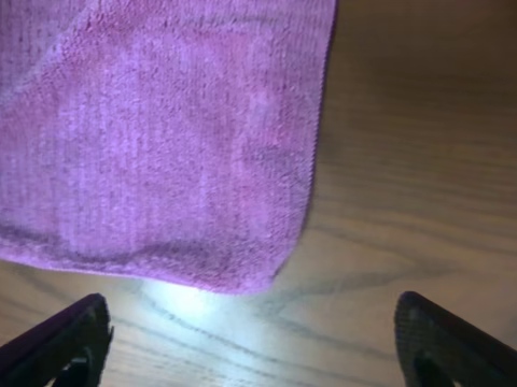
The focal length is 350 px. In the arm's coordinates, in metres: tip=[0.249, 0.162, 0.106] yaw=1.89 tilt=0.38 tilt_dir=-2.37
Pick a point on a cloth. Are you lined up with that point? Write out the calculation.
Cloth: at (112, 116)
Going straight down, the gripper lands at: (281, 233)
Offset right in the picture ~ -0.108 m
Offset up in the picture ~ 0.072 m
Picture right, in the arm's axes = (cos(yaw), sin(yaw)) = (cos(1.89), sin(1.89)) = (-0.314, 0.949)
Picture up, in the arm's axes = (-sin(yaw), cos(yaw)) = (-0.949, -0.314)
Move = offset right * picture right + offset up * picture up = -0.108 * (-0.314, 0.949) + 0.072 * (-0.949, -0.314) = (-0.034, -0.125) m
New position = tip + move = (0.249, 0.162) + (-0.034, -0.125) = (0.215, 0.037) m
Distance to move = sqrt((-0.034)**2 + (-0.125)**2) = 0.130 m
Lined up (within 0.02 m)? 0.130 >= 0.02, so no
